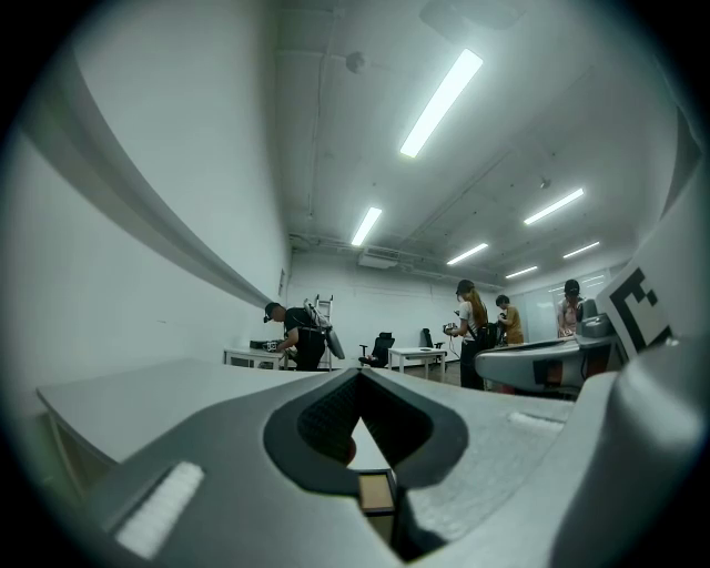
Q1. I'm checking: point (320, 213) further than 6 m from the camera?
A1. no

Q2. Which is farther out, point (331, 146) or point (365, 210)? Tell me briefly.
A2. Point (365, 210) is the more distant one.

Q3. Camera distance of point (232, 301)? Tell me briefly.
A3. Depth: 1.47 m.

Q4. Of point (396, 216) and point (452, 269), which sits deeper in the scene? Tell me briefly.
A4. Point (452, 269).

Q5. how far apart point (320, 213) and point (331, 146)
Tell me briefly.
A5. My estimate is 1.42 m.

